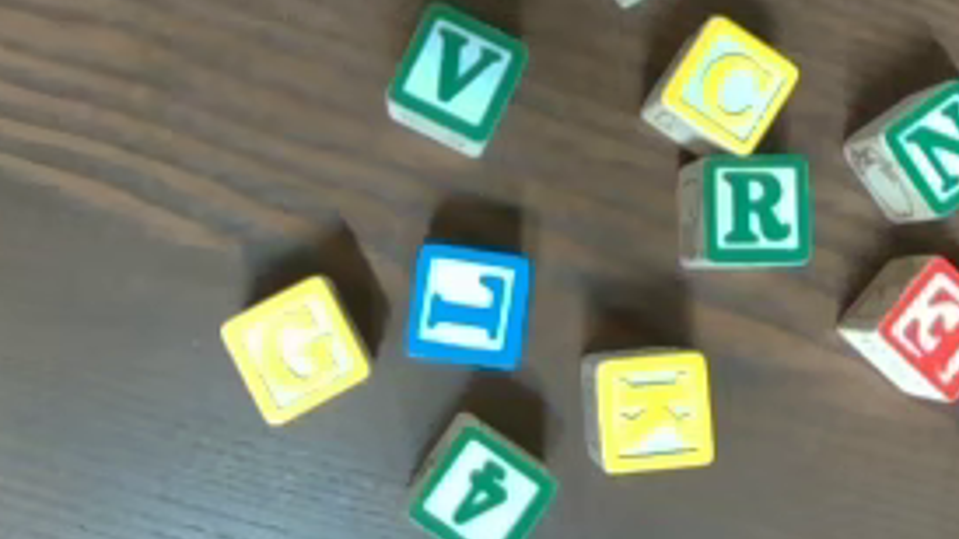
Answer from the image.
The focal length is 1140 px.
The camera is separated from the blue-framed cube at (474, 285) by 12.0 inches.
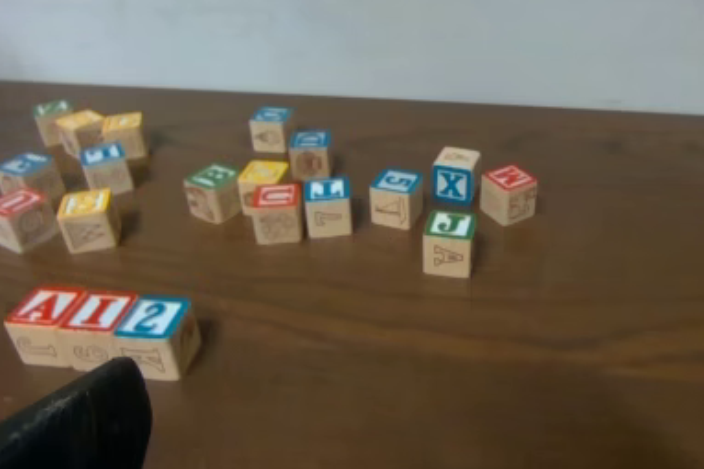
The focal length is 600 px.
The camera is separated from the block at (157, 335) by 11.5 inches.
